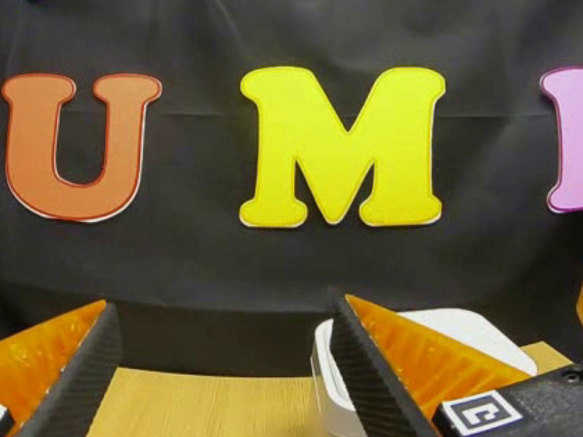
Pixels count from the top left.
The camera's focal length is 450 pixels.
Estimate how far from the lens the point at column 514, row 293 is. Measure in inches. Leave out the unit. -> 27.2
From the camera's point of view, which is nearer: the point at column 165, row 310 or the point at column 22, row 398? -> point at column 22, row 398
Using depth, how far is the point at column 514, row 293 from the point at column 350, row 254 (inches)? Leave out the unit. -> 12.2
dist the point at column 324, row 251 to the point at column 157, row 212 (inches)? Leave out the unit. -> 10.3
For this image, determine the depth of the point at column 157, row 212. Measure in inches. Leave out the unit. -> 25.7
